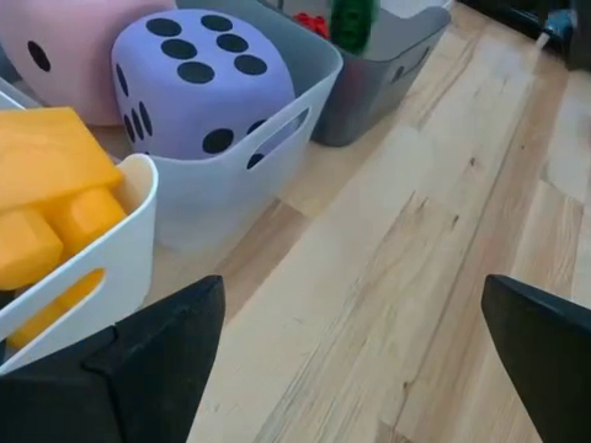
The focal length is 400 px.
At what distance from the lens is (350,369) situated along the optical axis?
0.21 metres

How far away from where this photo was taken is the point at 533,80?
0.45m

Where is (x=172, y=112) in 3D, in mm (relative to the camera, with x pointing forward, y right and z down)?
(189, -56, -50)

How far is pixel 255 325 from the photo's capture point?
21.5 centimetres

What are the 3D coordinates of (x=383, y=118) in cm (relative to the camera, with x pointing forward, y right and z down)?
(34.8, 7.8, -9.1)

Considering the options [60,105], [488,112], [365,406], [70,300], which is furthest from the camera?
[488,112]

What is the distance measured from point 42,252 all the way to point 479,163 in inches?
12.61

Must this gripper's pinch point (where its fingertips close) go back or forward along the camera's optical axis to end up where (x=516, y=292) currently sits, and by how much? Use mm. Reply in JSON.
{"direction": "back", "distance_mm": 20}

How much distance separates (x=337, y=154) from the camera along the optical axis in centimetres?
30.9

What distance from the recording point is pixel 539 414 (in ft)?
0.26

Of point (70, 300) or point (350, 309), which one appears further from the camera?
point (350, 309)

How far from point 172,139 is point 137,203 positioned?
1.61 inches

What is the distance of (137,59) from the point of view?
0.638ft

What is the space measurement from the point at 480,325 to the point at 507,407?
1.89 inches

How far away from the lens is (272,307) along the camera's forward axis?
223 mm

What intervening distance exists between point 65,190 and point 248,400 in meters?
0.12

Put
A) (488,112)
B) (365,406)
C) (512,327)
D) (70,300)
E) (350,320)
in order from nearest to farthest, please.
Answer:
(512,327) → (70,300) → (365,406) → (350,320) → (488,112)

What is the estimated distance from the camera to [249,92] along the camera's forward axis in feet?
0.65

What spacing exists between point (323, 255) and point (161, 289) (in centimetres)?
9.6

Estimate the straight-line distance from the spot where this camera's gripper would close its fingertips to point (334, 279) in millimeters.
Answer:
133

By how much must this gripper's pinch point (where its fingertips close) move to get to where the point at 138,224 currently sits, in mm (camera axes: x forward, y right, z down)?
(48, -77, -19)

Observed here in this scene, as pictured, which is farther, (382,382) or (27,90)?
(27,90)

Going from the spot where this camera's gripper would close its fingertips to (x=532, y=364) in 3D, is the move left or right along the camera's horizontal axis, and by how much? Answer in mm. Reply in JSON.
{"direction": "right", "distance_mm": 34}

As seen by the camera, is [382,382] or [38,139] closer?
[38,139]

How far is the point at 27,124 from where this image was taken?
0.16 m

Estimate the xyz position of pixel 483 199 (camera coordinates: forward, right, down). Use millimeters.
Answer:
(308, 150, -17)

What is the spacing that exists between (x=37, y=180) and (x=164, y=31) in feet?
0.34
